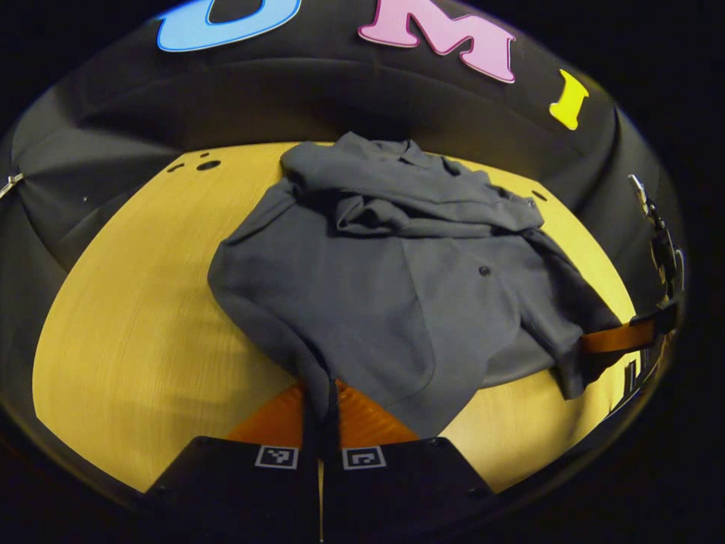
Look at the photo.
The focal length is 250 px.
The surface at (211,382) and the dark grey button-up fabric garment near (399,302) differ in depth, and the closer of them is the surface at (211,382).
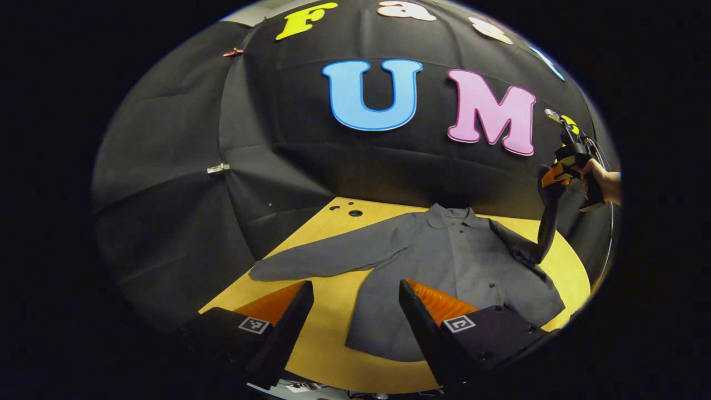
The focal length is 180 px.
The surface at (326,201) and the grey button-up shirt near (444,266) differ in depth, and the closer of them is the grey button-up shirt near (444,266).
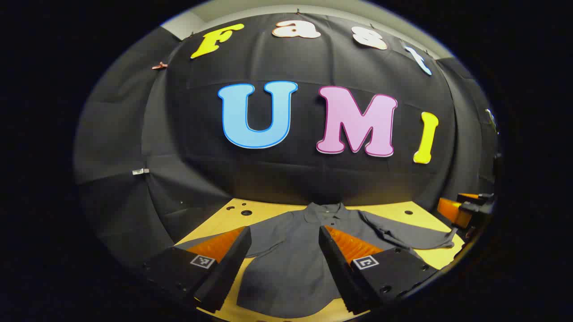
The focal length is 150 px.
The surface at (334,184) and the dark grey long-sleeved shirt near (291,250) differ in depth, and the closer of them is the dark grey long-sleeved shirt near (291,250).
